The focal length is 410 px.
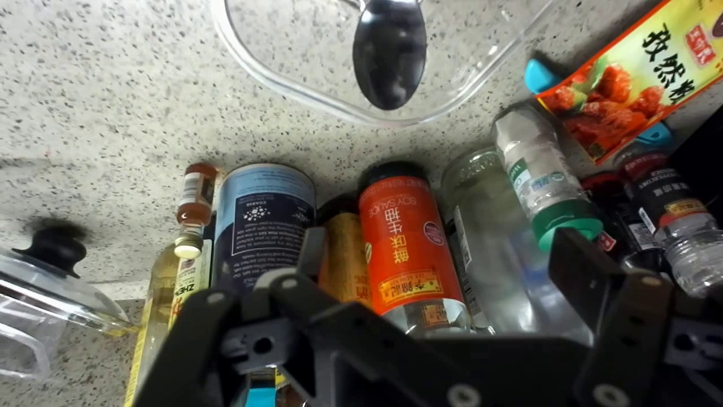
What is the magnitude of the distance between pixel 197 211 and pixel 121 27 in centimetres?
13.1

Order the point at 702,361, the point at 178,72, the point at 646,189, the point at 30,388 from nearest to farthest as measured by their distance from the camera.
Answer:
the point at 702,361 → the point at 178,72 → the point at 646,189 → the point at 30,388

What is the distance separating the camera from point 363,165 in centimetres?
36.6

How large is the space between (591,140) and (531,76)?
95 mm

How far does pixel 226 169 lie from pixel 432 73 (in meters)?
0.185

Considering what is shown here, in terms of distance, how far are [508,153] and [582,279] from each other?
0.190 m

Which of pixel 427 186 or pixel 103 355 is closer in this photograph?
pixel 427 186

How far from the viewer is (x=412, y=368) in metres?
0.077

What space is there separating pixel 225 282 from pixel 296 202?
8.3cm

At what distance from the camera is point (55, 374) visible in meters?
0.445

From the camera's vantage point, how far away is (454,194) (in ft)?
1.230

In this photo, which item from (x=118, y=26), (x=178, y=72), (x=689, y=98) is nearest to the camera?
(x=118, y=26)

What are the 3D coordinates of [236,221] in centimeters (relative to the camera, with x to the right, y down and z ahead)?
(-9.6, 1.3, 31.4)

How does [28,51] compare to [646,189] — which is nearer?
[28,51]

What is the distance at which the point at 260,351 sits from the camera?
11.4cm

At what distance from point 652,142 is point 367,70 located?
0.318 metres

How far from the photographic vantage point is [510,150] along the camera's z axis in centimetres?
31.1

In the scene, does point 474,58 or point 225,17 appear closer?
point 225,17

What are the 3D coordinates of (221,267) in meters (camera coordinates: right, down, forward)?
(-0.104, 0.046, 0.301)

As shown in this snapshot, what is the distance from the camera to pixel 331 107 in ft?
1.015

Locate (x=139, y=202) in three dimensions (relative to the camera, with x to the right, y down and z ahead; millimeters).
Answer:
(-198, -2, 366)

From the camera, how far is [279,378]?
0.360 m

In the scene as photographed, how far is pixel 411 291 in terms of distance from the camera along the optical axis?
0.289m
